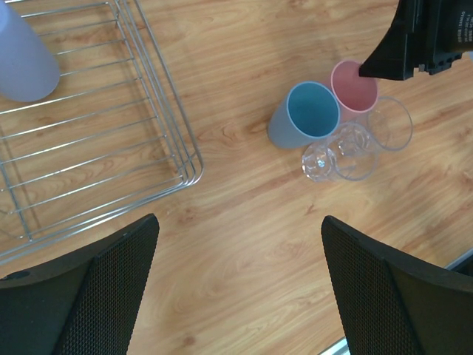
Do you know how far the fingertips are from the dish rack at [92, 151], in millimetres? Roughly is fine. 321
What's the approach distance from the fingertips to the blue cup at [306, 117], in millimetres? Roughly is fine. 274
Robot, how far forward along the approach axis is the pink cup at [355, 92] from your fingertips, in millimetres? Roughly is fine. 302
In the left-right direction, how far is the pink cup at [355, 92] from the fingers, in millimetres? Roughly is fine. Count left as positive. -173
